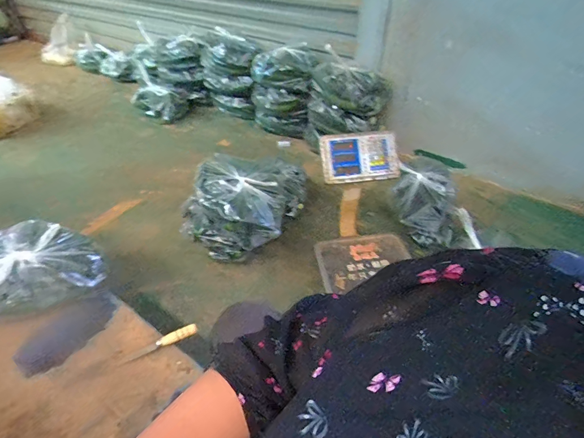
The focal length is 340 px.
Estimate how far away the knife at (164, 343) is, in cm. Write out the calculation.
Opposite edges: (121, 361), (197, 327)
Real span across the line of sight ≈ 19.8 cm
Span in pixels = sqrt((197 - 121)^2 + (361 - 327)^2) = 83 px
Distance = focal length * real span / span in pixels = 340 * 19.8 / 83 = 81.1 cm
